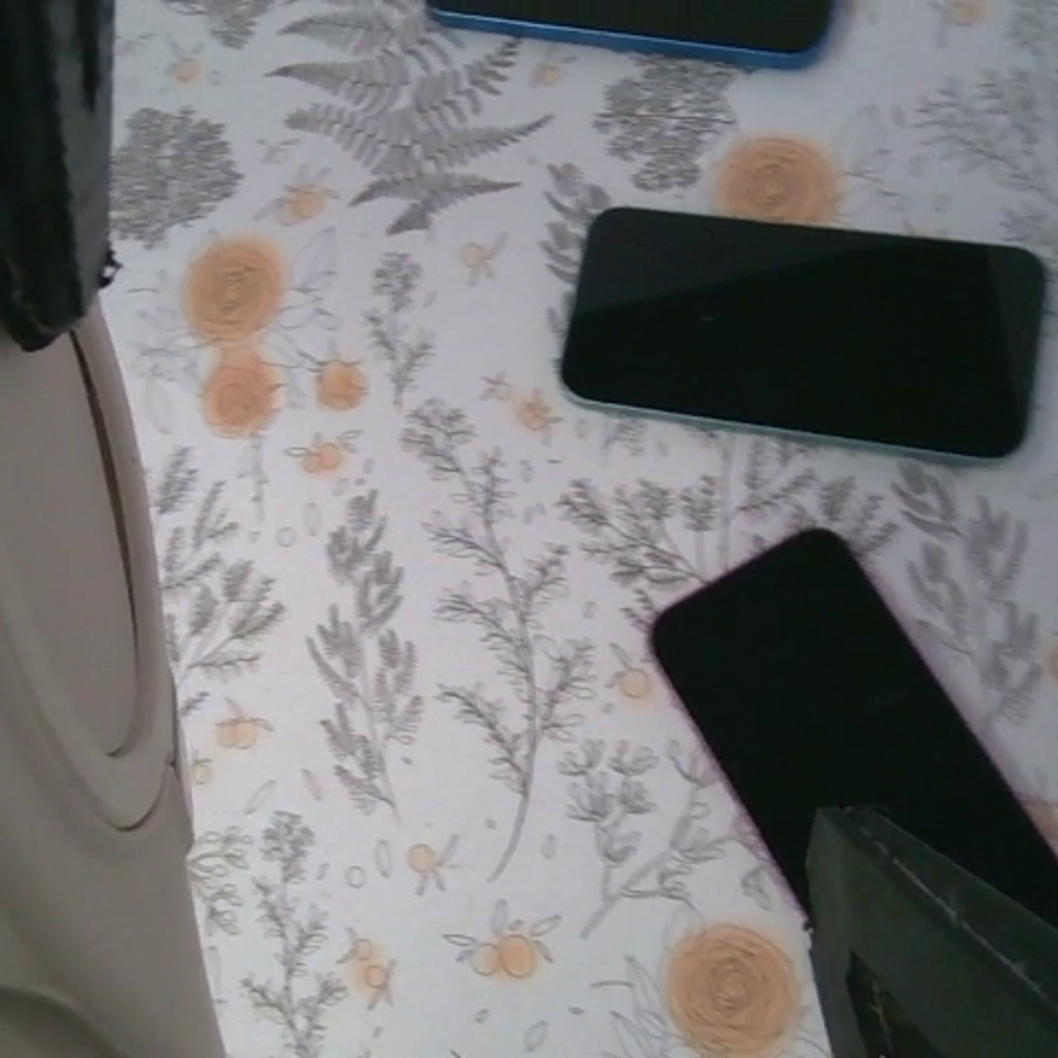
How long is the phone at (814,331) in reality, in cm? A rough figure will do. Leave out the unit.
15

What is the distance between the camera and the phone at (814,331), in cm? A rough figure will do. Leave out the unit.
30

